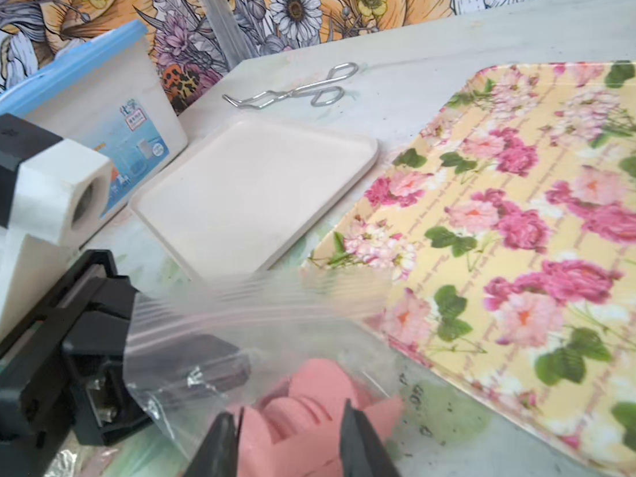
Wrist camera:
- the yellow floral tray at [561, 222] offset from the gripper tips along pointing direction: 15.4 cm.
- the yellow floral tray at [561, 222] left-right relation to gripper: Right.
